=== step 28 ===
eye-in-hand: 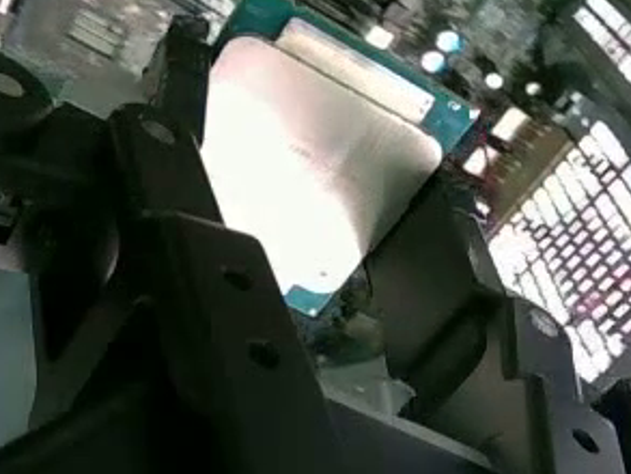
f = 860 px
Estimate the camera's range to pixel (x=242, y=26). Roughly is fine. 13 centimeters
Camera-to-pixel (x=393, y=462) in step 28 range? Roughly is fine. 8 centimeters
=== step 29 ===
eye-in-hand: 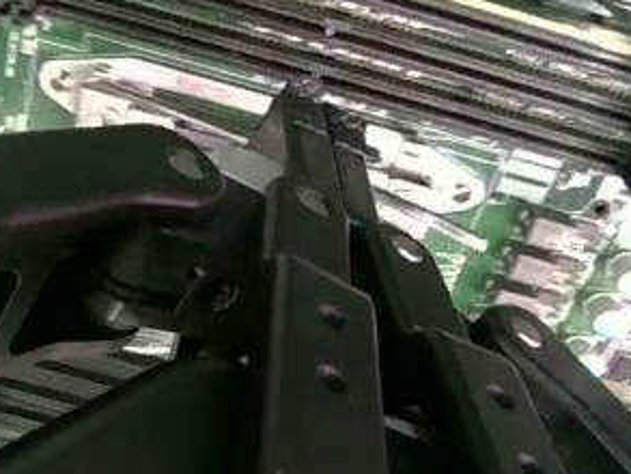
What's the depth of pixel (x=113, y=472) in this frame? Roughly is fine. 7 centimeters
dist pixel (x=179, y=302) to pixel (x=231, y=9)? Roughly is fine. 8 centimeters
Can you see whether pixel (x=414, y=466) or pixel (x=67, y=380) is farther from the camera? pixel (x=67, y=380)
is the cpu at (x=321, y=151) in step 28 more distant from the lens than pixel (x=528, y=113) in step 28 no
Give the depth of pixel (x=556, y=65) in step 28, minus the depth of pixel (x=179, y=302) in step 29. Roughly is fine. 21 centimeters
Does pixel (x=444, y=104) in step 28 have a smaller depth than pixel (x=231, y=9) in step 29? yes
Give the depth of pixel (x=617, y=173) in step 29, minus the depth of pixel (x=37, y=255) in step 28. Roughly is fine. 9 centimeters
